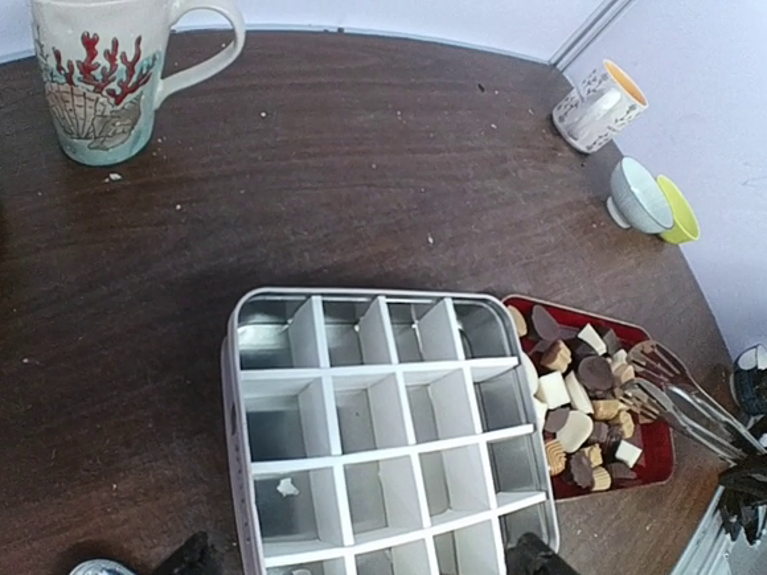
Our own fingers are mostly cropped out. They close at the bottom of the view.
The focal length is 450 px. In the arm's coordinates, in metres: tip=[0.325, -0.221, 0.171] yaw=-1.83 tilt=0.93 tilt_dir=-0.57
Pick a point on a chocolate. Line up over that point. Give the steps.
Chocolate: pixel (594, 369)
Going straight down, the gripper lands at: (257, 535)
Error right in the picture ≈ 0.264 m
Error up in the picture ≈ 0.126 m
Picture right, in the arm's axes = (cos(yaw), sin(yaw)) = (cos(-1.83), sin(-1.83)) = (-0.256, -0.967)
Picture up, in the arm's axes = (-sin(yaw), cos(yaw)) = (0.967, -0.256)
Move = error right * picture right + error up * picture up = 0.264 * (-0.256, -0.967) + 0.126 * (0.967, -0.256) = (0.054, -0.288) m
Target = tip + move = (0.325, -0.221) + (0.054, -0.288) = (0.379, -0.509) m
Length of the move = sqrt(0.054^2 + (-0.288)^2) = 0.293 m
Lined up to begin with (within 0.02 m)? 0.293 >= 0.02, so no
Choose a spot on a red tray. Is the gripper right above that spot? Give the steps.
Red tray: pixel (656, 467)
Going straight down, the gripper lands at: (257, 535)
Error right in the picture ≈ 0.392 m
Error up in the picture ≈ 0.043 m
Picture right, in the arm's axes = (cos(yaw), sin(yaw)) = (cos(-1.83), sin(-1.83)) = (-0.256, -0.967)
Picture up, in the arm's axes = (-sin(yaw), cos(yaw)) = (0.967, -0.256)
Move = error right * picture right + error up * picture up = 0.392 * (-0.256, -0.967) + 0.043 * (0.967, -0.256) = (-0.059, -0.390) m
Target = tip + move = (0.325, -0.221) + (-0.059, -0.390) = (0.266, -0.611) m
Length of the move = sqrt((-0.059)^2 + (-0.390)^2) = 0.394 m
Lined up (within 0.02 m)? 0.394 >= 0.02, so no
